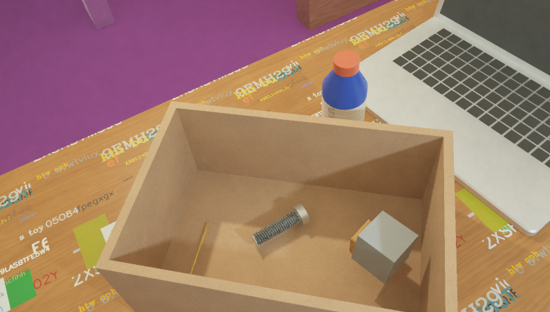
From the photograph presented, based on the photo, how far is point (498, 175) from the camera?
0.556 metres

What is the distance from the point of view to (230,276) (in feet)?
1.678

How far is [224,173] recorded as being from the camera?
597mm

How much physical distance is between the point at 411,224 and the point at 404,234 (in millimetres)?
93

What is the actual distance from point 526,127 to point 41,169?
2.097ft

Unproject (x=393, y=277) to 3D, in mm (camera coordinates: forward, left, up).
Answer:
(498, -127, -130)

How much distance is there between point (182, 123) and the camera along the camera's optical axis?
531mm

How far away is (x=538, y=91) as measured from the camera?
631 millimetres

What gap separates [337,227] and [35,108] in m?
1.690

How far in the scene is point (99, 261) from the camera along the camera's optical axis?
0.404 meters

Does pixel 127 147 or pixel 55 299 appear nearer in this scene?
pixel 55 299

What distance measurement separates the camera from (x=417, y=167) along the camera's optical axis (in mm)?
507

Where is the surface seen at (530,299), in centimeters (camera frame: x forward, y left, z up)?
(47.8, -26.2, -14.6)

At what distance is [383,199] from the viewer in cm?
55.8

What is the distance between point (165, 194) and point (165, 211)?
0.021m

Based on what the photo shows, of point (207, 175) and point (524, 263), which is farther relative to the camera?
point (207, 175)

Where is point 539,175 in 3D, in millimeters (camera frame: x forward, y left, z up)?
(553, -313, -23)

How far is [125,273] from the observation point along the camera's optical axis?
396 mm

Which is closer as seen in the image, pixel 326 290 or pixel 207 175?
pixel 326 290

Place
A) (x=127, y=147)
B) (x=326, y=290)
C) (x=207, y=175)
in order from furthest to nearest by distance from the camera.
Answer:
1. (x=127, y=147)
2. (x=207, y=175)
3. (x=326, y=290)

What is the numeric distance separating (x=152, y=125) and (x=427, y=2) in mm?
497

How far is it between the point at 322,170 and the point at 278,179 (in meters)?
0.064

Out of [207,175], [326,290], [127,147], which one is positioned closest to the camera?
[326,290]
